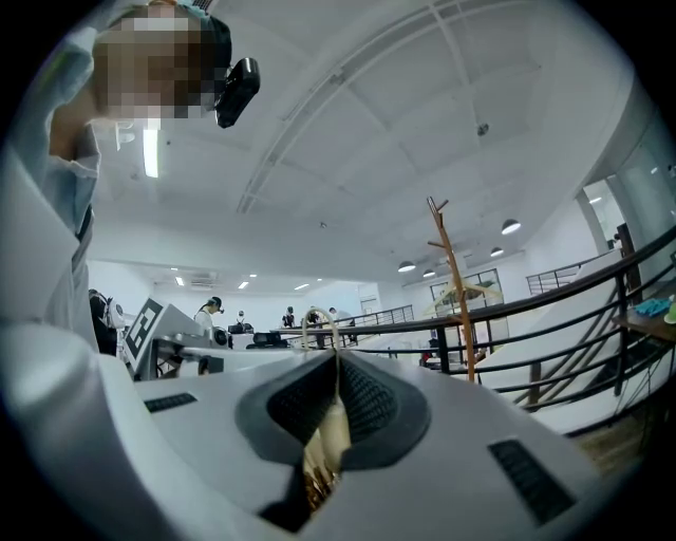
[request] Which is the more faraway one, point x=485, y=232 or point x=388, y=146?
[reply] Point x=485, y=232
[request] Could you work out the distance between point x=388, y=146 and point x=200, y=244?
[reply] Roughly 3.89 m
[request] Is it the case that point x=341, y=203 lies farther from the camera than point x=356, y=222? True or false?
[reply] False
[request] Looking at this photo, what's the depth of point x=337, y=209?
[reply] Roughly 3.71 m
